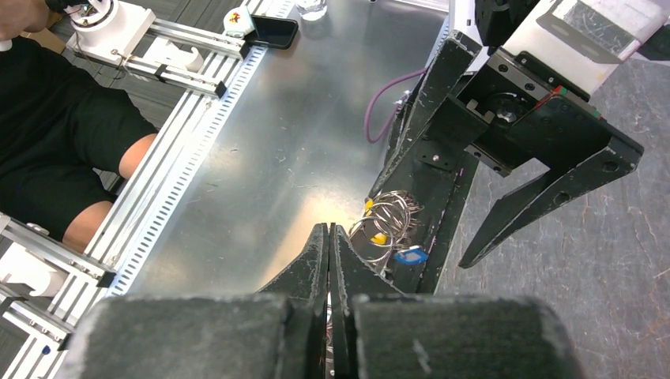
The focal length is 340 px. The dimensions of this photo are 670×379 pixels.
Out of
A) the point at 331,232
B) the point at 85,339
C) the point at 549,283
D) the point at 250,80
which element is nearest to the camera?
the point at 85,339

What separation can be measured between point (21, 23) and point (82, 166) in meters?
0.311

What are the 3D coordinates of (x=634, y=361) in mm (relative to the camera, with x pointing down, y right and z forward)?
(244, 429, 483)

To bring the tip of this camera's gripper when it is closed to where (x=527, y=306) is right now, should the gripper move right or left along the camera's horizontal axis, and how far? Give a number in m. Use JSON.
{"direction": "right", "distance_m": 0.021}

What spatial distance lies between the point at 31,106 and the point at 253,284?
65.9 centimetres

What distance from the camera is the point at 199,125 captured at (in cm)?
71.0

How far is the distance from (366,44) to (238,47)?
276 millimetres

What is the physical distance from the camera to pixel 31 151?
751 millimetres

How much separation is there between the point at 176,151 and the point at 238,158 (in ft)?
0.448

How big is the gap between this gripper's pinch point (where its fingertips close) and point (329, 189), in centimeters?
47.6

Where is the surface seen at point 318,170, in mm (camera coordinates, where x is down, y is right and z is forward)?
(-36, -28, 640)

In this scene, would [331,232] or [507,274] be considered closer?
[331,232]

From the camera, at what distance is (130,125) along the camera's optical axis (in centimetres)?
78.2

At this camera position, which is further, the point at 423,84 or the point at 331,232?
the point at 423,84

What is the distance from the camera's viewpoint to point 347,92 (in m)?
0.690

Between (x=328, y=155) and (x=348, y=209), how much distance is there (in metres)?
0.113

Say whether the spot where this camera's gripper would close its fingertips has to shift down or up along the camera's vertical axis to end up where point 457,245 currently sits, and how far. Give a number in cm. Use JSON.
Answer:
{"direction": "down", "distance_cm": 7.5}

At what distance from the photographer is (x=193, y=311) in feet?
0.109

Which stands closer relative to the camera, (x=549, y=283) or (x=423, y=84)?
(x=423, y=84)

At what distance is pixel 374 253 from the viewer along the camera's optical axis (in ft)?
1.855

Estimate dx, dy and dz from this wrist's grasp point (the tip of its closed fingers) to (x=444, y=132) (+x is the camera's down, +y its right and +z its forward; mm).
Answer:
(-64, 90, 122)

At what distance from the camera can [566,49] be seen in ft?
0.635

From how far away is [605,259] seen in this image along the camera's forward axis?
0.531m

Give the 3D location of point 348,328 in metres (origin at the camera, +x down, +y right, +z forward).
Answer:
(0.019, 0.002, 0.046)

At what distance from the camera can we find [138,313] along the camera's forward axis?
0.033m

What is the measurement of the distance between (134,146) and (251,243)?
15.23 inches

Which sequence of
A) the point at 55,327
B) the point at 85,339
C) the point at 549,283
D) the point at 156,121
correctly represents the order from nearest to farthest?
1. the point at 85,339
2. the point at 549,283
3. the point at 55,327
4. the point at 156,121
